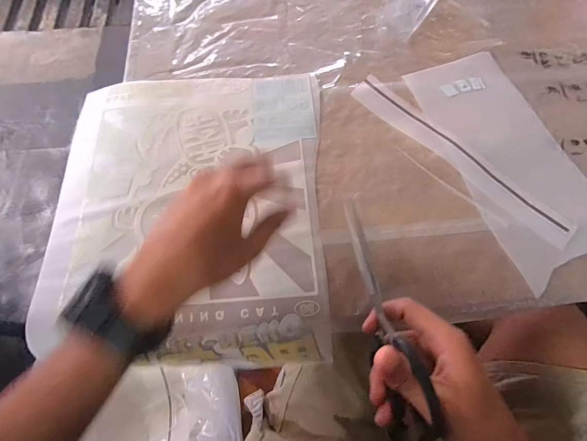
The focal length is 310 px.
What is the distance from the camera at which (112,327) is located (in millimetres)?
186

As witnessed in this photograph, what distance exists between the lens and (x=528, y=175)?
1.164 ft

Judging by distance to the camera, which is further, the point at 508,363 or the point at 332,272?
the point at 508,363

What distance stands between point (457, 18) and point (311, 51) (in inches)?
9.06

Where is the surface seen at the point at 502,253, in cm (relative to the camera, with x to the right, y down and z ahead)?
(21.3, 3.4, 31.6)

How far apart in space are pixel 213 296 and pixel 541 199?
367 mm

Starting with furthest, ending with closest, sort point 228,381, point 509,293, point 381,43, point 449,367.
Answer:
1. point 228,381
2. point 381,43
3. point 509,293
4. point 449,367

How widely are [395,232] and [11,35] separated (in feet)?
6.994

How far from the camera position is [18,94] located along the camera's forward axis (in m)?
1.396

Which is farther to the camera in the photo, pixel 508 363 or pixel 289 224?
pixel 508 363

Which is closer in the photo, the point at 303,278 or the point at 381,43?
the point at 303,278

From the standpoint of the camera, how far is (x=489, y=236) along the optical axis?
32.3 cm

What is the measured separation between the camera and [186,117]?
1.241 feet

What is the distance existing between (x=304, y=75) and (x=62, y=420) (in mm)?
418

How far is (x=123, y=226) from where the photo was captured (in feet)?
1.065

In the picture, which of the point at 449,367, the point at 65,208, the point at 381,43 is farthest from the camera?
the point at 381,43

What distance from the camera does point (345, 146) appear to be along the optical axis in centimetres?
37.2

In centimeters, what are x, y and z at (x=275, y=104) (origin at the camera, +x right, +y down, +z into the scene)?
(-2.2, -14.7, 39.2)

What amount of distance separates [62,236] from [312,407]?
1.094ft

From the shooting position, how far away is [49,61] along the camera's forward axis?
59.00 inches

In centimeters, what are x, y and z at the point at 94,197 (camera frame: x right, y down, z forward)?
(-22.1, -2.6, 34.4)

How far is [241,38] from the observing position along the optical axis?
43.4 centimetres

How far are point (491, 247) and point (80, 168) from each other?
18.04 inches
